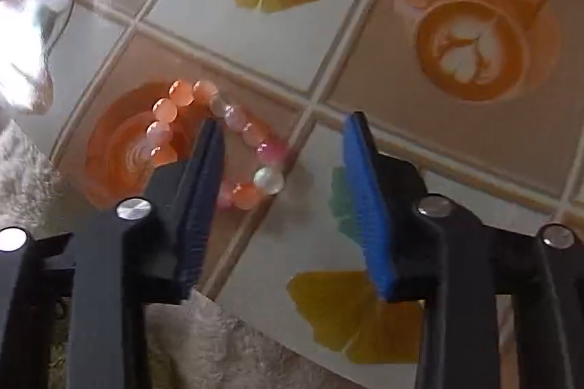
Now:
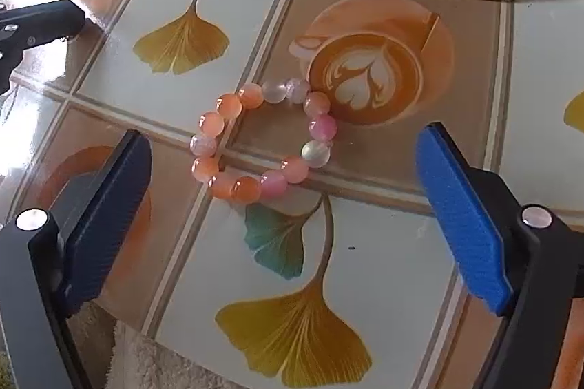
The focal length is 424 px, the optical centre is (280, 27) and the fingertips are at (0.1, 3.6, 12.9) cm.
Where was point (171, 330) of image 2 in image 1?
[236, 294]
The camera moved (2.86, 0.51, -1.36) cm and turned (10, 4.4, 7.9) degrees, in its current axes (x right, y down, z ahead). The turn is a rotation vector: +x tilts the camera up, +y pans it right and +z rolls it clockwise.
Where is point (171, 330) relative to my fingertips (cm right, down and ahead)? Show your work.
In image 1: (236, 294)
Lens distortion: too large to triangulate
Estimated depth ≈ 11.9 cm
Right of the camera ≈ -3.9 cm
Down from the camera ≈ 10.8 cm
Offset = (right, down, depth) - fingertips = (-3.9, 10.8, 11.9) - (0.1, 3.6, 12.9) = (-4.0, 7.2, -1.0) cm
If I closed now, would that point be between the fingertips? no
